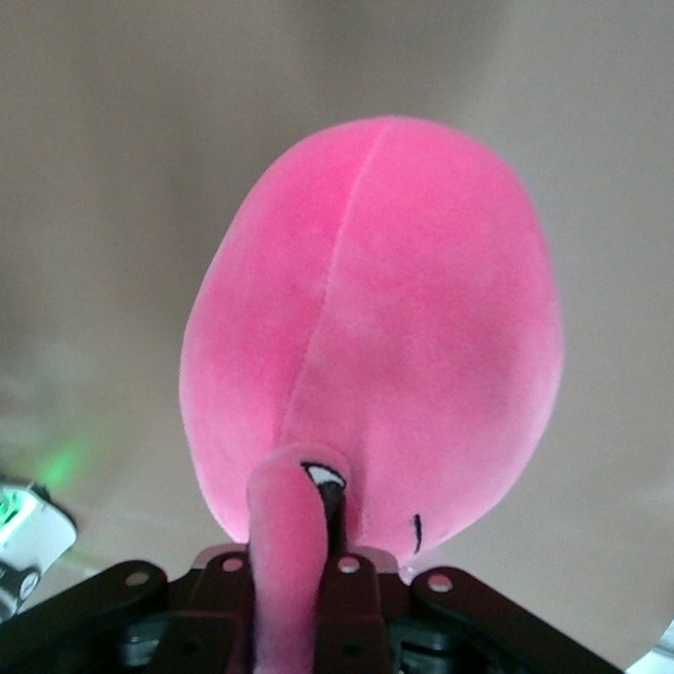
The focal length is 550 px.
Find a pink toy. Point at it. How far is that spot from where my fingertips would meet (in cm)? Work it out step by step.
Where the fingertips would meet: at (305, 548), depth ≈ 16.4 cm
Pink toy: at (374, 350), depth ≈ 17.1 cm
Ahead = object depth − fingertip depth = 17.1 − 16.4 = 0.7 cm
Right of the fingertips ≈ 2.1 cm
Down from the fingertips ≈ -6.0 cm
Straight-line distance = √(ahead² + right² + down²) = √(0.7² + 2.1² + (-6.0)²) = 6.4 cm
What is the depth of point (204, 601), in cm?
10.7
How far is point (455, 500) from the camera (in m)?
0.181
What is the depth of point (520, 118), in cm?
40.0
